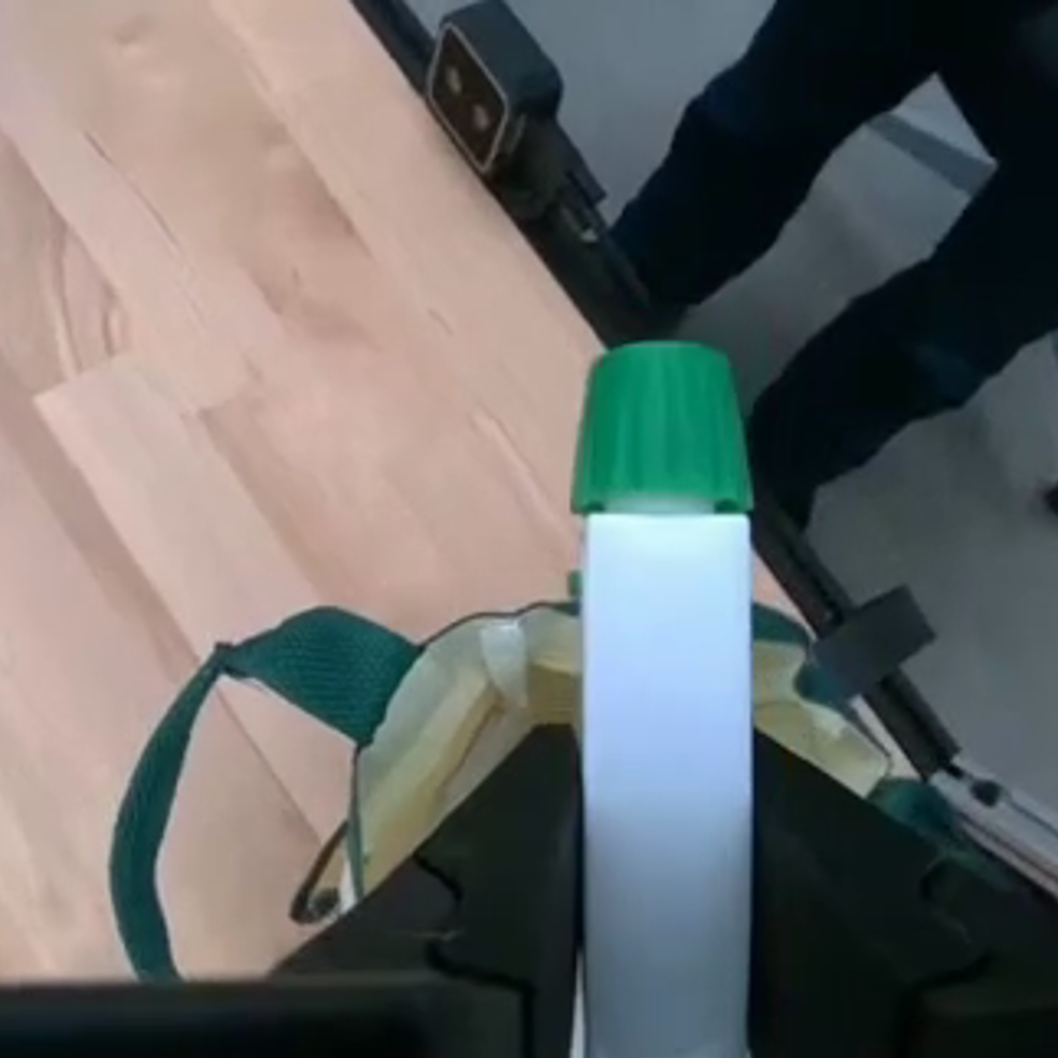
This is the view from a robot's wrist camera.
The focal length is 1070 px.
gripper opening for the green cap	1.4 cm
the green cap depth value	8.7 cm
